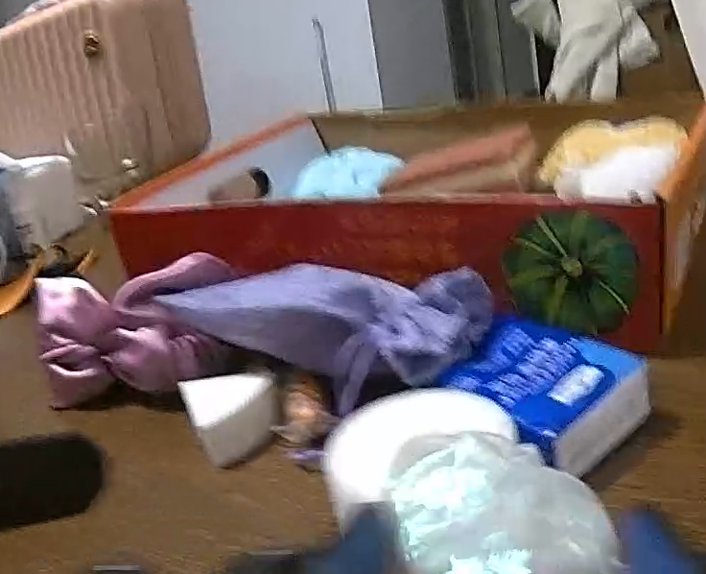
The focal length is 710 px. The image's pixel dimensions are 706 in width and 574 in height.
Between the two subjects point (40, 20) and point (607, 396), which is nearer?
point (607, 396)

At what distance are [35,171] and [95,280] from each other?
193 millimetres

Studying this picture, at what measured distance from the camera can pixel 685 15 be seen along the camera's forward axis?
1004 millimetres

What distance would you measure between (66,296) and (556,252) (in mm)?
238

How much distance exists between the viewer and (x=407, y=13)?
123.28 inches

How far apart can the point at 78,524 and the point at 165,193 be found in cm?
25.4

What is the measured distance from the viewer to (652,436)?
9.26 inches

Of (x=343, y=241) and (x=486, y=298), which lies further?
(x=343, y=241)

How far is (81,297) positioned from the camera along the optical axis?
34.4cm

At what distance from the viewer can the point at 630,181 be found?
36.5 centimetres

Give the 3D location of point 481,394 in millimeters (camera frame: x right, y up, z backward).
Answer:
(44, -37, -240)

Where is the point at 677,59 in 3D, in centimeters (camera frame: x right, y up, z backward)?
(51.1, 38.4, -104.0)

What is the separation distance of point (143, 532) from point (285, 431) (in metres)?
0.07

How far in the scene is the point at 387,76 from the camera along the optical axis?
3.01 meters

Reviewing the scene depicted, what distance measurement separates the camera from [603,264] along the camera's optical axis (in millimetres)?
273

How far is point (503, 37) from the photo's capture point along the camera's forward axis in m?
4.32

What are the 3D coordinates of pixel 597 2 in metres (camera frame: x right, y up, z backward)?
(0.386, 0.487, -1.083)

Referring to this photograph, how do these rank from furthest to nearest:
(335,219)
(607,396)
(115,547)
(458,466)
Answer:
(335,219), (115,547), (607,396), (458,466)

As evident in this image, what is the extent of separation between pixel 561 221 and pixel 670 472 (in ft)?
0.36

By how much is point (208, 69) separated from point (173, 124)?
2.70 metres

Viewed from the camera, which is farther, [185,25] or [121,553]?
[185,25]

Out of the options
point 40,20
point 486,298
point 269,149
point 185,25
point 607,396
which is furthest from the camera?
point 185,25

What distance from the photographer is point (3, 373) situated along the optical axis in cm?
42.4
